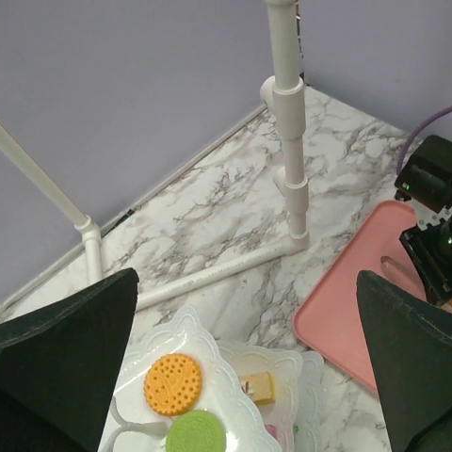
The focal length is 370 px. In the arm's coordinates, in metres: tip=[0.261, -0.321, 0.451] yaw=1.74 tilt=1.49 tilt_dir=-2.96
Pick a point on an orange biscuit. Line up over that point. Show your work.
Orange biscuit: at (172, 380)
Where the gripper would land: (293, 408)
Offset right in the image ≈ -0.091 m
Offset up in the image ≈ 0.002 m
Image right, in the arm's axes = (cos(yaw), sin(yaw)) = (cos(1.74), sin(1.74)) = (-0.168, 0.986)
Image up, in the arm's axes = (-sin(yaw), cos(yaw)) = (-0.986, -0.168)
Move = offset right · image right + offset up · image up = -0.091 · (-0.168, 0.986) + 0.002 · (-0.986, -0.168) = (0.013, -0.090) m
Goal = tip + move = (0.261, -0.321) + (0.013, -0.090) = (0.274, -0.411) m
Distance to move = √(0.013² + (-0.090)²) = 0.091 m
Lined up to begin with (within 0.02 m)? 0.091 ≥ 0.02, so no
